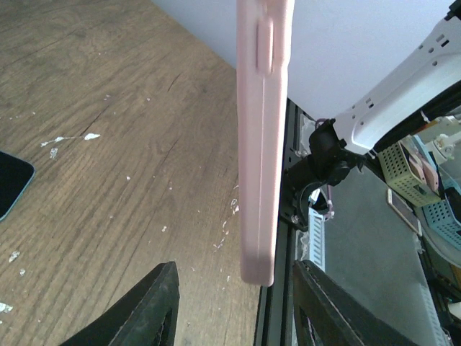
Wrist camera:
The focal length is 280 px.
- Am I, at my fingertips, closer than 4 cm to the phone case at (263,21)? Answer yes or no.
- no
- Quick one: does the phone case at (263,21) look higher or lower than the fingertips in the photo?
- higher
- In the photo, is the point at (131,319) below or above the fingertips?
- below
